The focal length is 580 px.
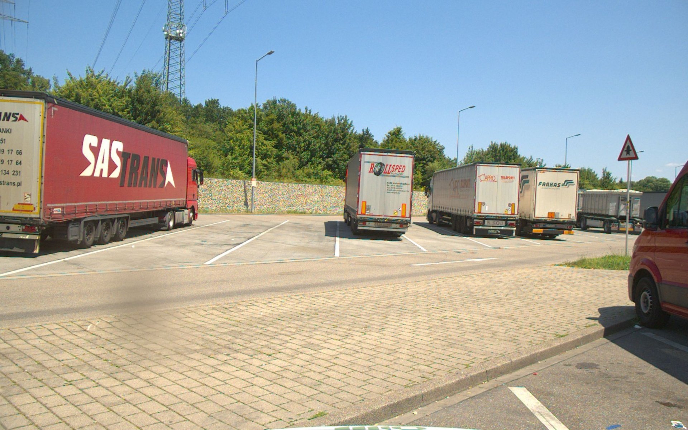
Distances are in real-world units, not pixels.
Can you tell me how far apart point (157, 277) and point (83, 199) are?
20.1ft

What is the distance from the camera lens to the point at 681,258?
729cm

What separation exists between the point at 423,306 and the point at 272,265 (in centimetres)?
769

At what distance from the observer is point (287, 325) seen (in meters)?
6.90

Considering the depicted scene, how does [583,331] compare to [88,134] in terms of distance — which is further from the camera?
[88,134]

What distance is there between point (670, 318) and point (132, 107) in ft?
140

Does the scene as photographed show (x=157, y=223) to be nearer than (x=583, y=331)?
No

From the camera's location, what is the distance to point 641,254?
8496 millimetres

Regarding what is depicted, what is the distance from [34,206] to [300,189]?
3812 centimetres

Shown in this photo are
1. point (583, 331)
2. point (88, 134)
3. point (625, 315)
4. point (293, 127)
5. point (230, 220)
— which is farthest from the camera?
point (293, 127)

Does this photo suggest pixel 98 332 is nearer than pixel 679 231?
Yes

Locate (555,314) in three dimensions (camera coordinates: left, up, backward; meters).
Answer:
(-2.94, -1.40, -8.27)

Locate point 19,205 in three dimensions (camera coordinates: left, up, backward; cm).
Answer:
(835, 14, -1464)

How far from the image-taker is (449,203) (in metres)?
38.8

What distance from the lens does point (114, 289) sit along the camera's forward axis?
1040cm

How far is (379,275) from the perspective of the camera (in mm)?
13114

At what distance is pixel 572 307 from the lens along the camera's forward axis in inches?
349

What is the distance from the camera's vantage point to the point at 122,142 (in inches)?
774

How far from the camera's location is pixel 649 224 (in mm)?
7662

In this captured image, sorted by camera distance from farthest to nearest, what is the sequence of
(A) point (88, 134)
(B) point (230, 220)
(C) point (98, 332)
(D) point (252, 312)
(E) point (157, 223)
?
(B) point (230, 220) > (E) point (157, 223) > (A) point (88, 134) > (D) point (252, 312) > (C) point (98, 332)

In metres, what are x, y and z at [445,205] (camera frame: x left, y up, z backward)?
(-6.72, 0.40, -40.63)

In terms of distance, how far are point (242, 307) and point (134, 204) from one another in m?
14.7

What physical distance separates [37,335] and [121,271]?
7.86 metres
